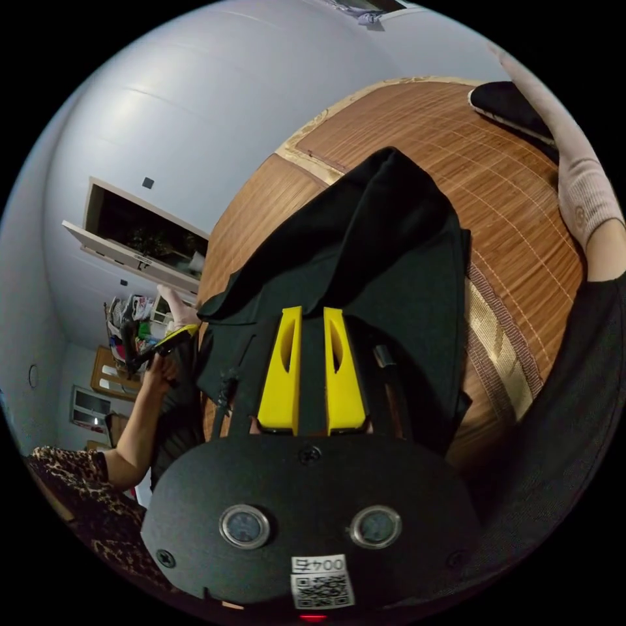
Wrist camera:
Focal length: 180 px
[request] Let me check the distance from the spot at [208, 200] to the spot at [197, 173]. Use cm.
[reply] 36cm.
[request] Which is farther away in this picture, the spot at [197, 173] or the spot at [186, 430]?
[reply] The spot at [197, 173].
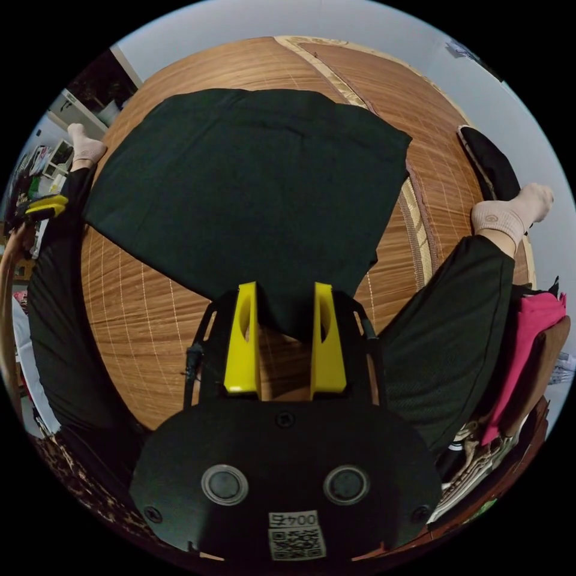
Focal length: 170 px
[request] Let me check the distance from the spot at [386, 332] to the spot at [422, 283]. Use cm.
[reply] 11cm.
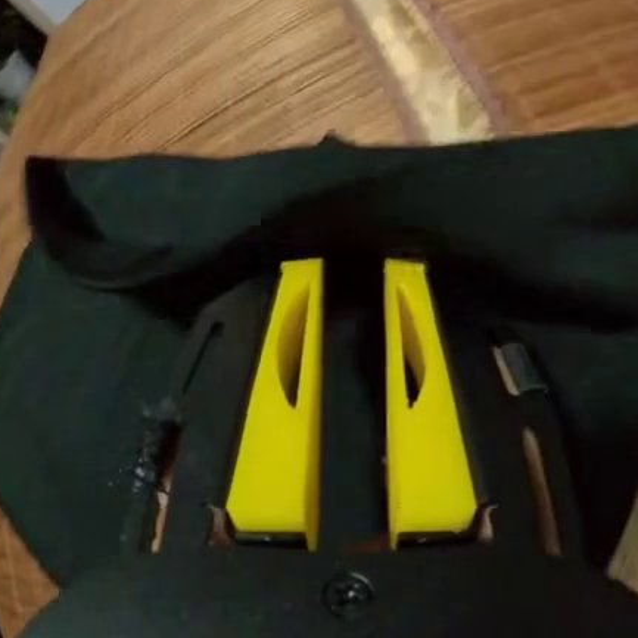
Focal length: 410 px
[request] Let me check the distance from the spot at [27, 124] to the spot at [64, 80]. Use cm.
[reply] 15cm.
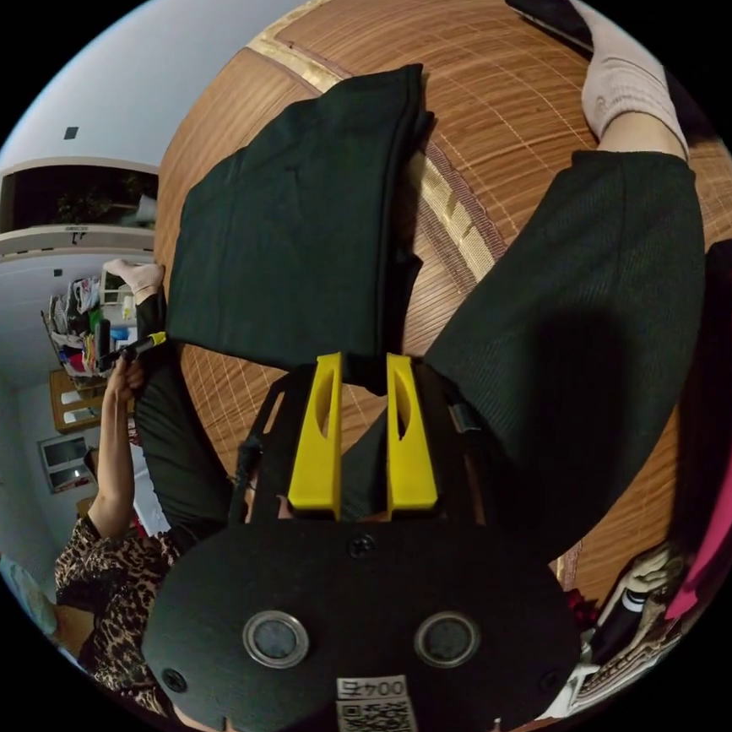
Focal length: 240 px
[request] Let me check the distance from the spot at [401, 341] to the spot at [474, 178]. Use cm.
[reply] 19cm.
